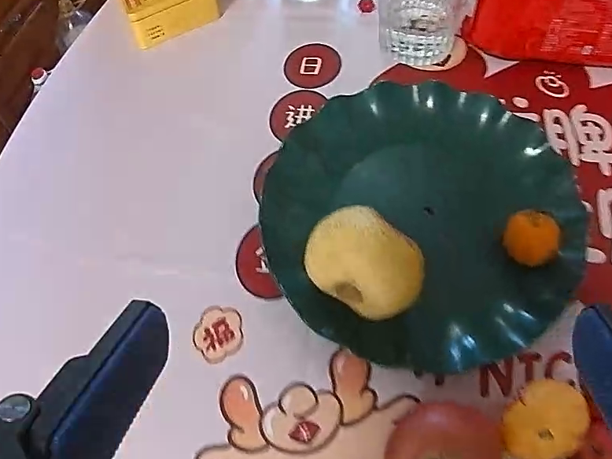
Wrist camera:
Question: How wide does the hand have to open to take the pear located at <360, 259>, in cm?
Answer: 7.5 centimetres

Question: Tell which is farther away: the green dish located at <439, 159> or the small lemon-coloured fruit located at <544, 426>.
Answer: The green dish

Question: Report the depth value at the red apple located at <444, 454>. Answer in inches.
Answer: 8.4 inches

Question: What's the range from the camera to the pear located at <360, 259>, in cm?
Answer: 26.7 centimetres

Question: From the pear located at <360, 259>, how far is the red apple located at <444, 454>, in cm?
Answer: 11.7 centimetres

